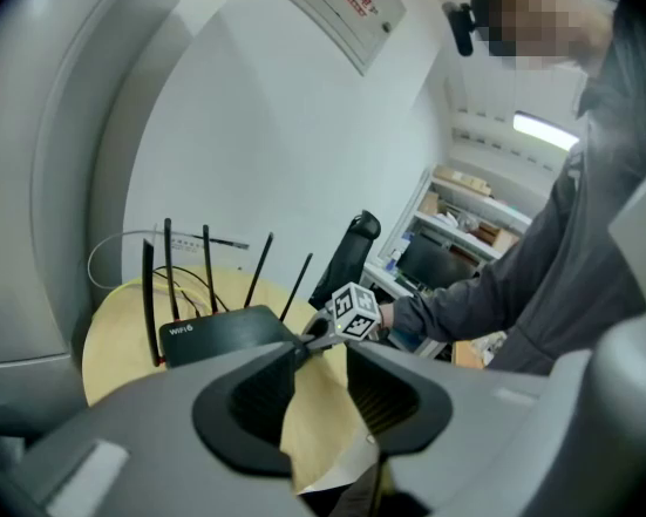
> How far does the router at pixel [222, 331] lie from the point of view of this shot?
[a] 28.4 centimetres
[b] 50.7 centimetres
[c] 15.9 centimetres
[d] 90.6 centimetres
a
> Please tell me whether pixel [182, 292] or pixel [326, 188] is farther from the camera.
[a] pixel [182, 292]
[b] pixel [326, 188]
b
> How far off is pixel [294, 140] from whoever took this picture?
[a] 421.6 centimetres
[b] 209.4 centimetres
[c] 104.1 centimetres
[d] 51.7 centimetres
d
> Pixel [385, 413] is how far from the camera?
[a] 10.3 centimetres
[b] 7.0 centimetres
b
> What is the distance between the camera and pixel [406, 215]?
[a] 351.6 centimetres
[b] 178.1 centimetres
[c] 90.2 centimetres
b
